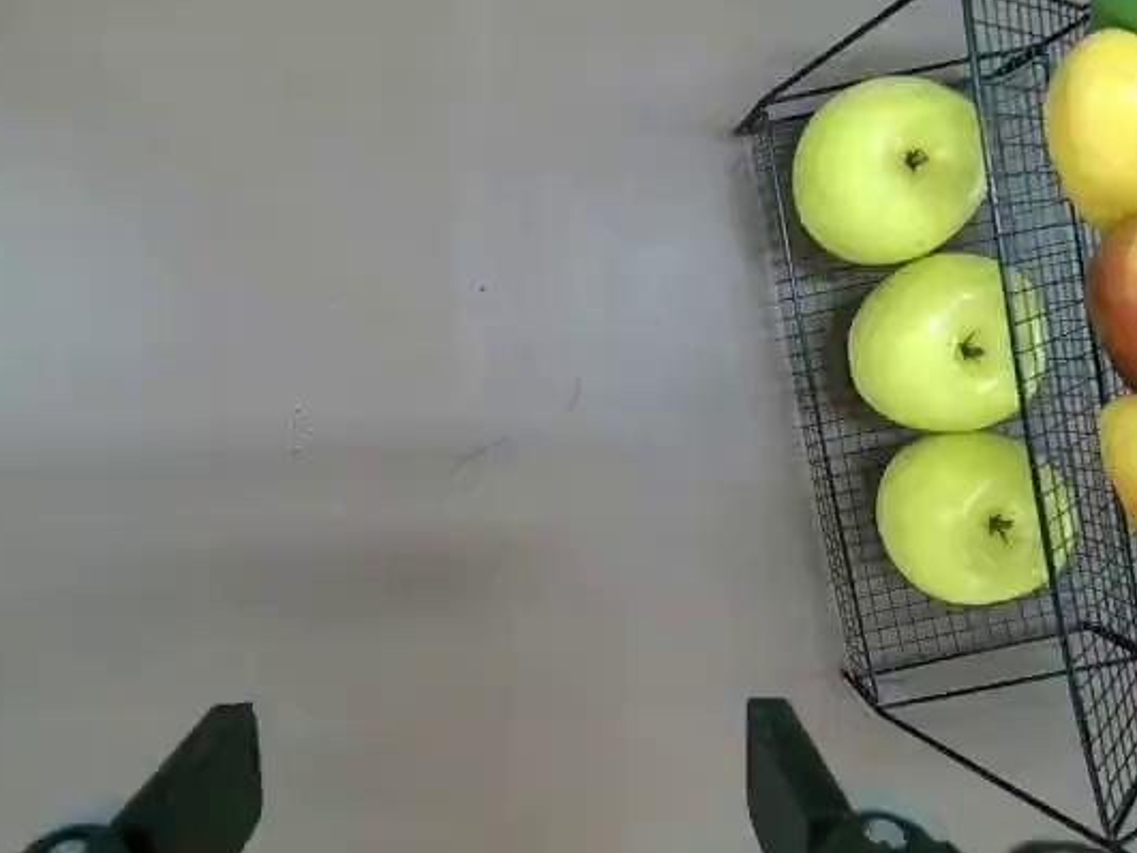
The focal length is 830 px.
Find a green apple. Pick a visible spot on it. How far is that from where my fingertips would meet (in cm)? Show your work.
Where the fingertips would meet: at (509, 706), depth ≈ 15.6 cm
Green apple: at (887, 174), depth ≈ 46.6 cm
Forward = object depth − fingertip depth = 46.6 − 15.6 = 31.0 cm
Right of the fingertips ≈ 19.6 cm
Down from the fingertips ≈ -19.1 cm
Total distance = √(forward² + right² + down²) = √(31.0² + 19.6² + (-19.1)²) = 41.4 cm
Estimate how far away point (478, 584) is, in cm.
58.6
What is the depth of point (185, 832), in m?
0.114
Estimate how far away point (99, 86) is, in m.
0.565
